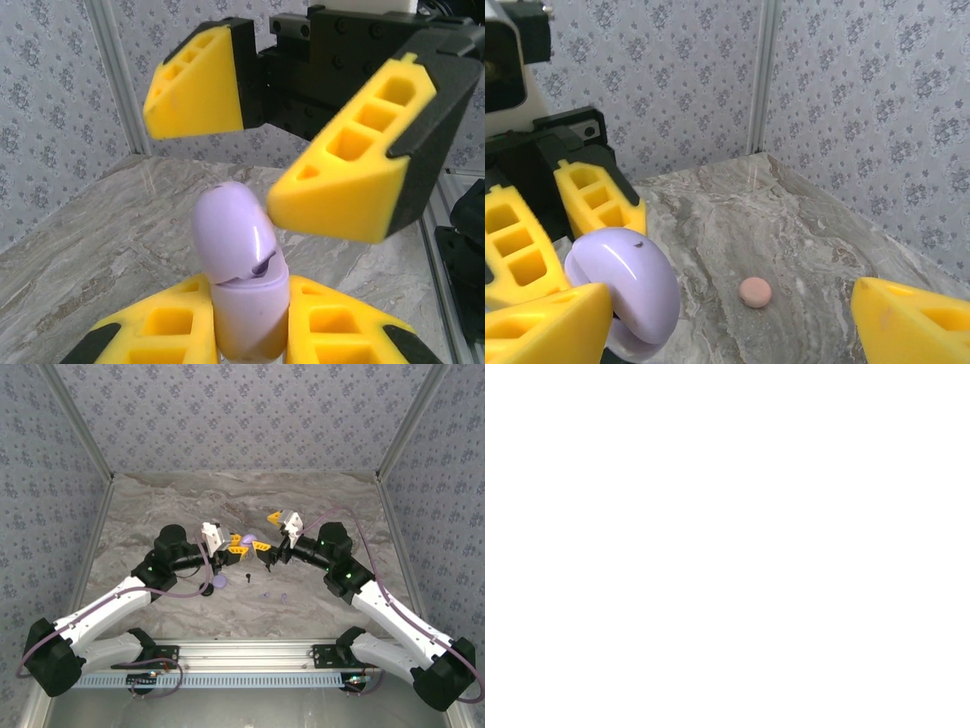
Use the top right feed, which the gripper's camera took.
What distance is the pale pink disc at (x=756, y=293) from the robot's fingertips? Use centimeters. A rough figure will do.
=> 38 cm
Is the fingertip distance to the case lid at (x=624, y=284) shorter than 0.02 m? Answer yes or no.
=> no
